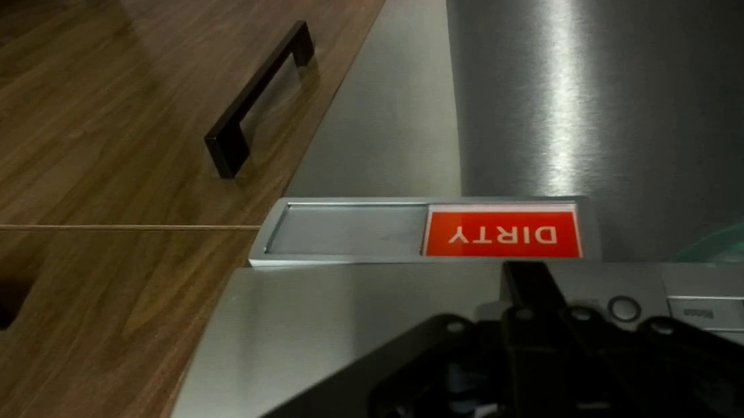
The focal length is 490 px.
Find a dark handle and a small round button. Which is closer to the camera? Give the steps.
Dark handle: pixel (259, 84), depth ~ 40.4 cm
Small round button: pixel (624, 308), depth ~ 20.6 cm
Depths: 20.6 < 40.4
Closer: small round button
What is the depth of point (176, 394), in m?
0.207
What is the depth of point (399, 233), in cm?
26.0
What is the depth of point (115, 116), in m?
0.449
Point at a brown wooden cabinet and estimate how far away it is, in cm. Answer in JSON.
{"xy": [135, 121], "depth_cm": 43.9}
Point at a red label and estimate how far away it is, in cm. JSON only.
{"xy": [503, 232], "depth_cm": 25.7}
